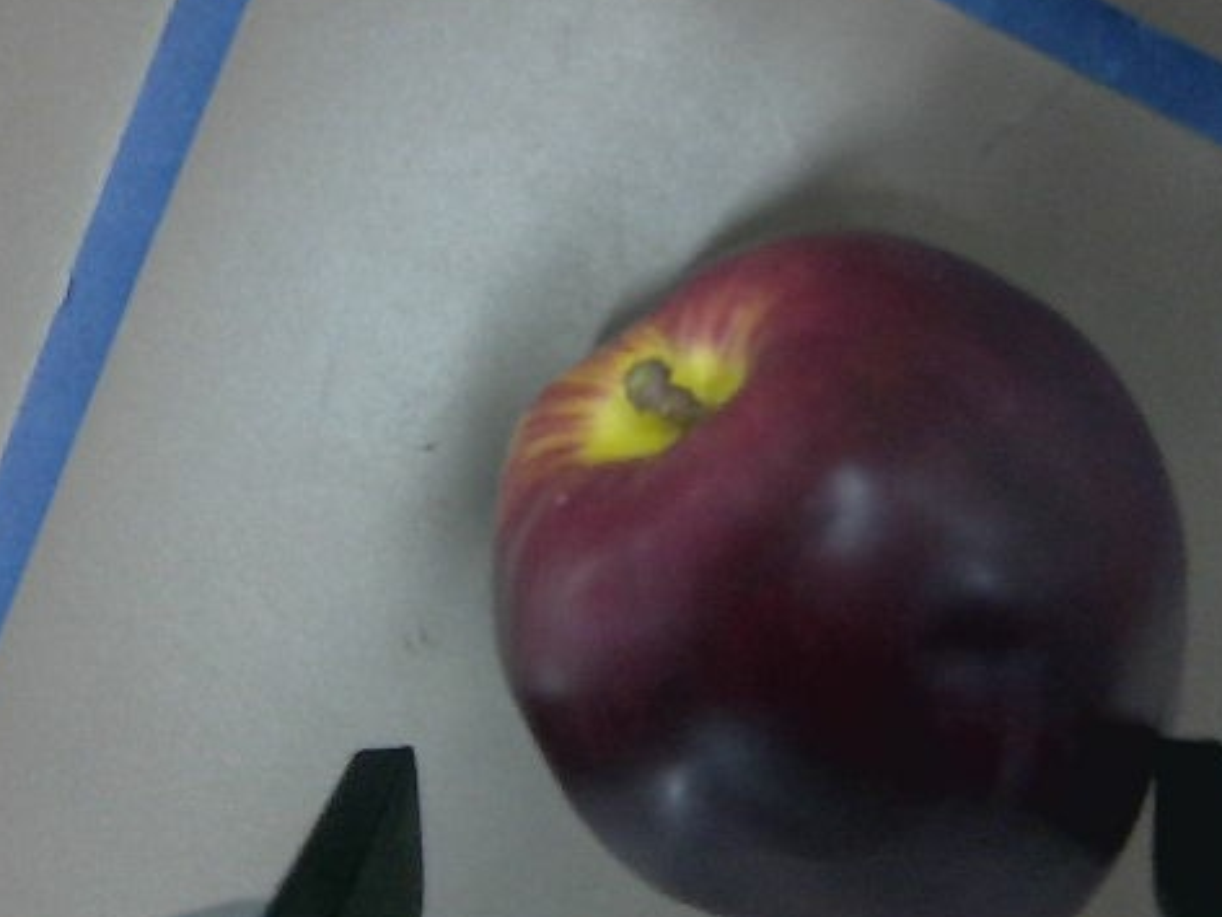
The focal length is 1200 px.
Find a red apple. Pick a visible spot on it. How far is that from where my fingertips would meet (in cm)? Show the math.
Where the fingertips would meet: at (775, 769), depth ≈ 16.0 cm
Red apple: at (840, 534), depth ≈ 12.9 cm
Forward = object depth - fingertip depth = 12.9 - 16.0 = -3.1 cm
Right of the fingertips ≈ 0.4 cm
Down from the fingertips ≈ -3.6 cm
Straight-line distance = sqrt(forward^2 + right^2 + down^2) = sqrt((-3.1)^2 + 0.4^2 + (-3.6)^2) = 4.8 cm
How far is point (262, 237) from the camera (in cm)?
17.8
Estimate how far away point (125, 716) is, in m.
0.20
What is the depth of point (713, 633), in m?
0.13
